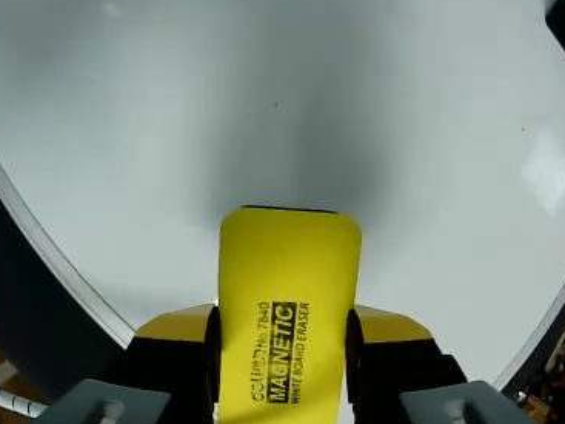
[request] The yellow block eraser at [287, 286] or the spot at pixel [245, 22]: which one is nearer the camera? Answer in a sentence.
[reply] Checking the yellow block eraser at [287, 286] against the spot at pixel [245, 22], the one with less depth is the yellow block eraser at [287, 286].
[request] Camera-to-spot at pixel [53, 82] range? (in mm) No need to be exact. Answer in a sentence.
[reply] Relative to the camera, the spot at pixel [53, 82] sits at a depth of 167 mm.
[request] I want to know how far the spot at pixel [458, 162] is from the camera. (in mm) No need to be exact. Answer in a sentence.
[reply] From the lens, the spot at pixel [458, 162] is about 182 mm away.
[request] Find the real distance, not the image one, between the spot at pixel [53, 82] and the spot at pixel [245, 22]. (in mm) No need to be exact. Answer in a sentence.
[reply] The distance from the spot at pixel [53, 82] to the spot at pixel [245, 22] is 138 mm.
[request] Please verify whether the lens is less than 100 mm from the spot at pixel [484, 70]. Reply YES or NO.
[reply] NO
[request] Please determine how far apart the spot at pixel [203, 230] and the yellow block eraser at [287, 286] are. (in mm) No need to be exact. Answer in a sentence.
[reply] The 3D distance between the spot at pixel [203, 230] and the yellow block eraser at [287, 286] comes to 91 mm.
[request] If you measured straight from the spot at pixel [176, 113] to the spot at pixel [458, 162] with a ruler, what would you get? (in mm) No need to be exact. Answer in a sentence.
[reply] Measured in 3D, the distance from the spot at pixel [176, 113] to the spot at pixel [458, 162] is 174 mm.
